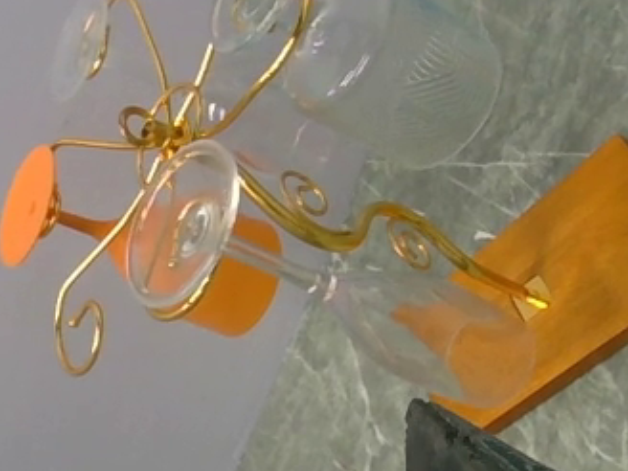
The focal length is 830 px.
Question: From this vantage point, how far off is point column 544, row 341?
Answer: About 57.6 cm.

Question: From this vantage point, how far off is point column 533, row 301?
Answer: About 59.0 cm.

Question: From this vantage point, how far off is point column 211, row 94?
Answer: About 38.6 cm.

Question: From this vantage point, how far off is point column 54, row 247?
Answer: About 65.9 cm.

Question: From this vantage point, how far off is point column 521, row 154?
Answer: About 66.9 cm.

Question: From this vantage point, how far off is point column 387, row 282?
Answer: About 40.5 cm.

